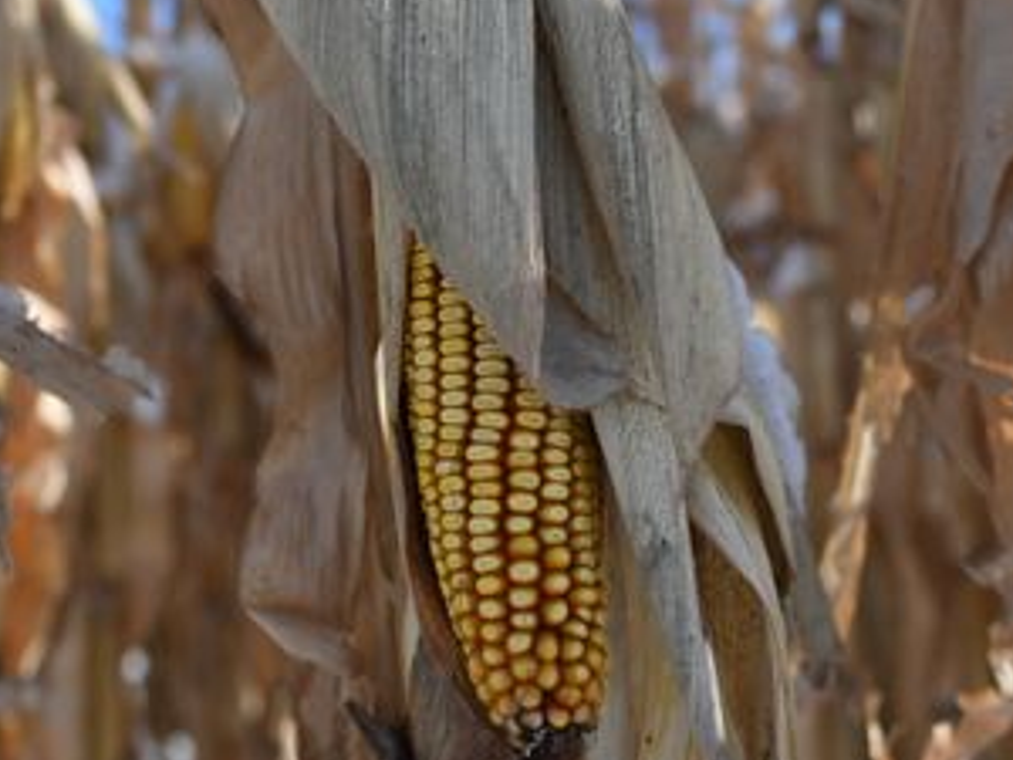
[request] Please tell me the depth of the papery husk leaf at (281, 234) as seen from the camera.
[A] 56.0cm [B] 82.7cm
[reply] [B]
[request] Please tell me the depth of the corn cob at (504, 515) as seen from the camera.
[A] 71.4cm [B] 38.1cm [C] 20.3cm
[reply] [A]
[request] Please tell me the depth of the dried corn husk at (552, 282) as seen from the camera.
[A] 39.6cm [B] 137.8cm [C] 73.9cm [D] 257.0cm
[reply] [C]
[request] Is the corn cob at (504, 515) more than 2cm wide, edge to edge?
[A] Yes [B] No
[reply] [A]
